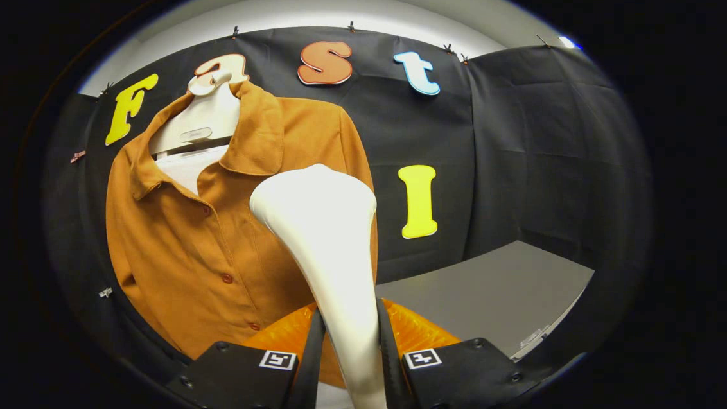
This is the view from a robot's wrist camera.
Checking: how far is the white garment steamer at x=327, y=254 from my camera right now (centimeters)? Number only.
11.4
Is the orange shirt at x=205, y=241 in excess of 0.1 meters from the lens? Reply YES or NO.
YES
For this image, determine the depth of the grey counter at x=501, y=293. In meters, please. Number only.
0.316
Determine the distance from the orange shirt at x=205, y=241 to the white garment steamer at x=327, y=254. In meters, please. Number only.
0.179
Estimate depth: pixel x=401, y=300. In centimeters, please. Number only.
34.7
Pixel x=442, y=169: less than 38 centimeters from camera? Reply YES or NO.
NO
